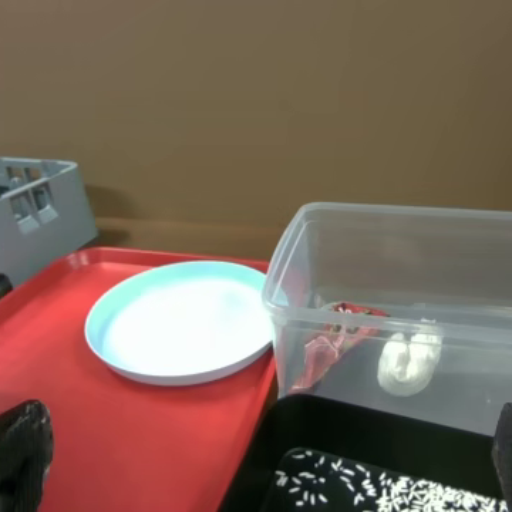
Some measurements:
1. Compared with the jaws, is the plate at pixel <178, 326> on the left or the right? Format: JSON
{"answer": "left"}
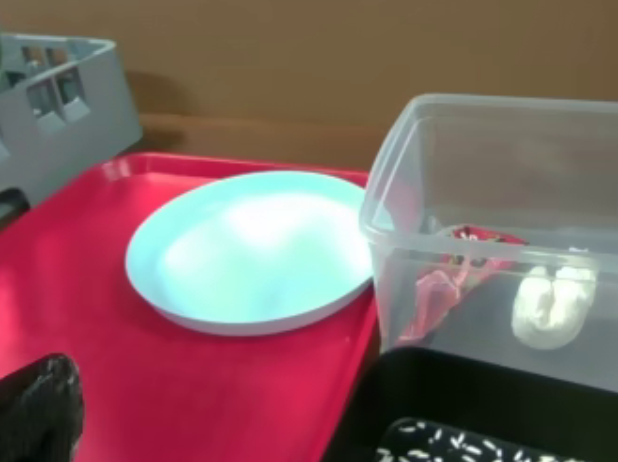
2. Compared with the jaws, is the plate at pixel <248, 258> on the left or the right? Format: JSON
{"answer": "left"}
